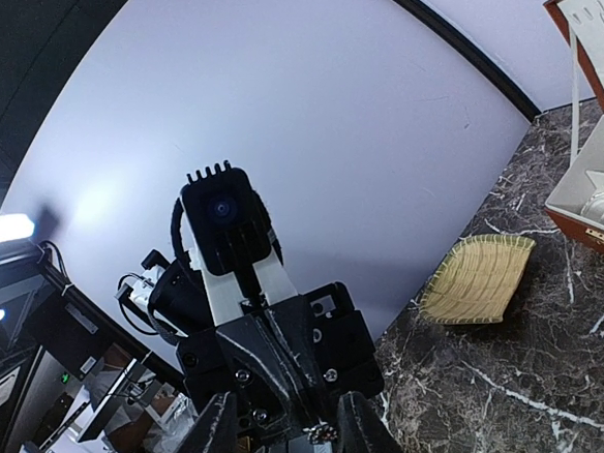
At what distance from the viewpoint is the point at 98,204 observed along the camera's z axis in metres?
0.703

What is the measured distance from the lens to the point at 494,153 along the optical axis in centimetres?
72.5

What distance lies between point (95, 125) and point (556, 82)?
99.8 cm

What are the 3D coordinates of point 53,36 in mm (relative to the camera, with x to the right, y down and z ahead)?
(-1921, -1494, 2013)

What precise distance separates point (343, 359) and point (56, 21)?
3076mm

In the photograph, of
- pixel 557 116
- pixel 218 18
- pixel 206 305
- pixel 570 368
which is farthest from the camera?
pixel 218 18

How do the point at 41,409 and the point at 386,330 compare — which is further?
the point at 41,409

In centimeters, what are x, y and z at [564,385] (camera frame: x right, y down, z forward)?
(26.3, 15.6, 26.3)

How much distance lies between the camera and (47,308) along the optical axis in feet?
2.458

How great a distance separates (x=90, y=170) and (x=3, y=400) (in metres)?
4.657

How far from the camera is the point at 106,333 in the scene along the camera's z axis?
730 millimetres

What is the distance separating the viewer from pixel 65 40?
213.3 cm

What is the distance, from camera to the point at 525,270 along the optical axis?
432 mm

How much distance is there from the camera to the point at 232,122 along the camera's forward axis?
69.8 centimetres

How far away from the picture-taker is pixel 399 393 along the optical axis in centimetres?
50.3

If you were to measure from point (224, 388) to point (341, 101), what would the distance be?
2.123 ft

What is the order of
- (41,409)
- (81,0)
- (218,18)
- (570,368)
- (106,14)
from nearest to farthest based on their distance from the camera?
(570,368), (218,18), (81,0), (106,14), (41,409)

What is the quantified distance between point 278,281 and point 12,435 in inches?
230.30

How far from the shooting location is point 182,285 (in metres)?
0.246

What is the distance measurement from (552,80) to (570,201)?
367 millimetres

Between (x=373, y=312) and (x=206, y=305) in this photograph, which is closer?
(x=206, y=305)

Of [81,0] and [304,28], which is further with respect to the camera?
[81,0]

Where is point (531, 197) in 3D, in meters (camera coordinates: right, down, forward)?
(0.397, -0.051, 0.526)
